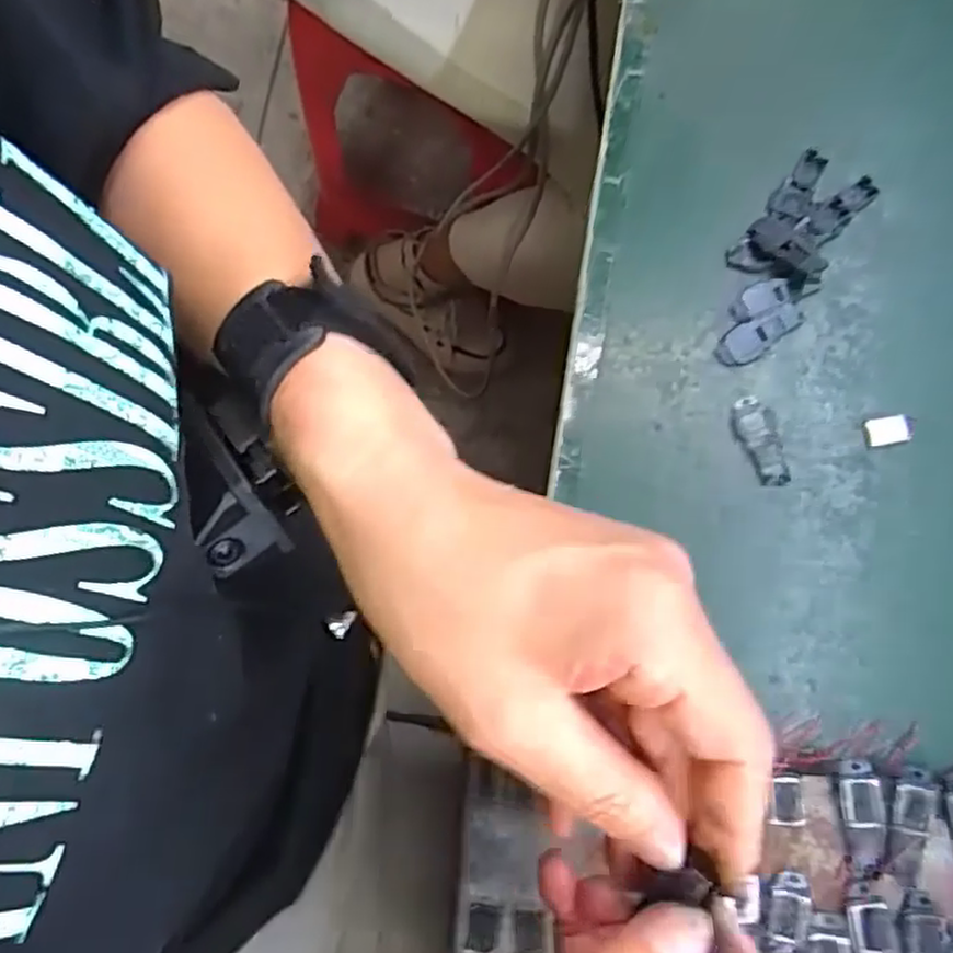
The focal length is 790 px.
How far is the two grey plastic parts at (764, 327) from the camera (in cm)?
34.8
